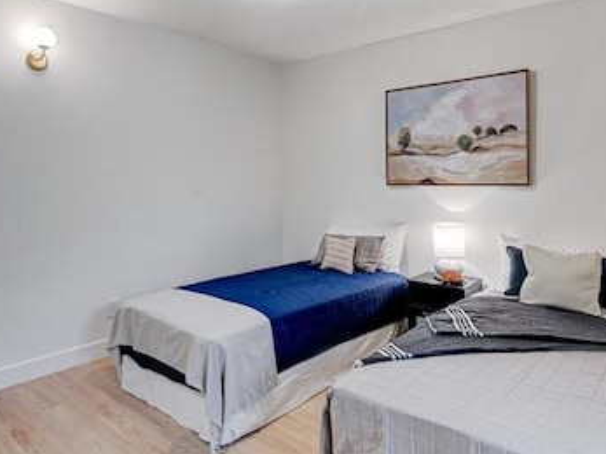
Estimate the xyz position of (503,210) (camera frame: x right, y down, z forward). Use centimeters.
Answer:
(139, -14, 341)

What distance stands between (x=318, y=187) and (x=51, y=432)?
288 centimetres

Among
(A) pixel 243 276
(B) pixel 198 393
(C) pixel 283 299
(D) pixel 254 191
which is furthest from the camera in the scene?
(D) pixel 254 191

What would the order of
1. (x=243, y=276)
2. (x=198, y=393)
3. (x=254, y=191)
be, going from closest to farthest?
(x=198, y=393) < (x=243, y=276) < (x=254, y=191)

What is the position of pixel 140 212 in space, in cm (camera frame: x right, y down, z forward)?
(-123, -12, 334)

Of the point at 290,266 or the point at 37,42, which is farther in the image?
the point at 290,266

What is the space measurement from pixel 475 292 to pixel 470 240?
0.42m

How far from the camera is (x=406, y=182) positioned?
378cm

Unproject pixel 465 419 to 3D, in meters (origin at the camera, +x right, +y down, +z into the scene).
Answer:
(0.49, 0.59, 1.55)

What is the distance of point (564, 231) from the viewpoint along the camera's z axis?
3.20 metres

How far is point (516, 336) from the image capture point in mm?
2248

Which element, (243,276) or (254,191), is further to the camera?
(254,191)

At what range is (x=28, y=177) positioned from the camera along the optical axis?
269 cm

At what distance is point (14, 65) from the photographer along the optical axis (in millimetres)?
2563

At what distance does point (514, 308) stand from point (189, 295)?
1.85 metres

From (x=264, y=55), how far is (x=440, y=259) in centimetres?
236

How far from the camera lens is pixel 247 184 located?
423 centimetres

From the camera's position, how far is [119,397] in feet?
8.72

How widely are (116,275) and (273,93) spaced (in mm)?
2316

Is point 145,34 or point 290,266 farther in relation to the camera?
point 290,266

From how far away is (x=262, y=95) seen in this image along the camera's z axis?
431 cm

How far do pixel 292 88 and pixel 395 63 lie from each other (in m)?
1.10

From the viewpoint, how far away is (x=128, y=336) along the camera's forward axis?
8.80ft
